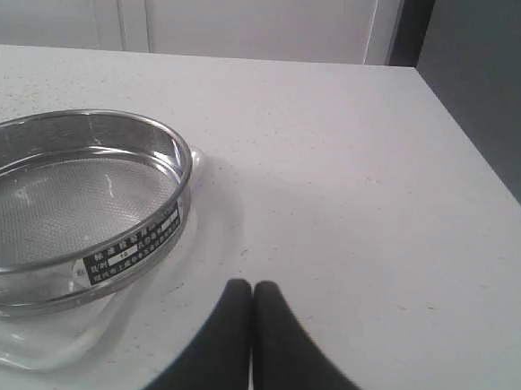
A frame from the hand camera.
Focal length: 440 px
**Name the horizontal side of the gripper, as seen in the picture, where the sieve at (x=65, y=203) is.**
left

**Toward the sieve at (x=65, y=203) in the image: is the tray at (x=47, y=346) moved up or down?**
up

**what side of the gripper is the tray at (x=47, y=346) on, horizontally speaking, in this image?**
left

